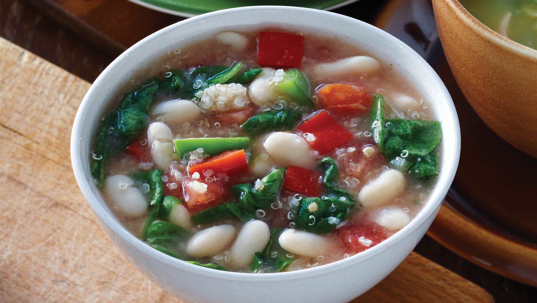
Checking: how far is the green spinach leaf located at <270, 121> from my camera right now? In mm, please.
It's about 254 millimetres away.
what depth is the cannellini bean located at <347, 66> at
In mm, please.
Its depth is about 262 millimetres.
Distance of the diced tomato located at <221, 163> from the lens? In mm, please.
About 242 millimetres from the camera.
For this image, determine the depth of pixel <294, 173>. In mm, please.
Looks like 243 millimetres.
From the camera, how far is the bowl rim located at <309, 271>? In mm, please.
It's roughly 210 millimetres from the lens.
